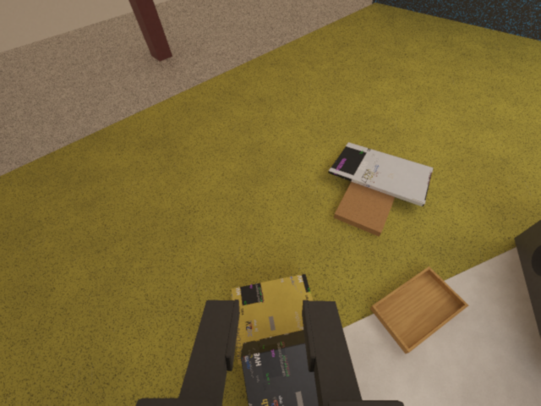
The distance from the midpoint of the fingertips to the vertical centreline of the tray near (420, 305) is 0.15 m.
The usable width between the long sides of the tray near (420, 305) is 0.04 m.
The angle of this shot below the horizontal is 53°.
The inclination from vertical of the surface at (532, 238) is 0°.
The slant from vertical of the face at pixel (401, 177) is 81°.
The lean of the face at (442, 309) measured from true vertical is 90°.
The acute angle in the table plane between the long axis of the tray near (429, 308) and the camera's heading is 65°.
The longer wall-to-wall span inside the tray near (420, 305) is 0.08 m.
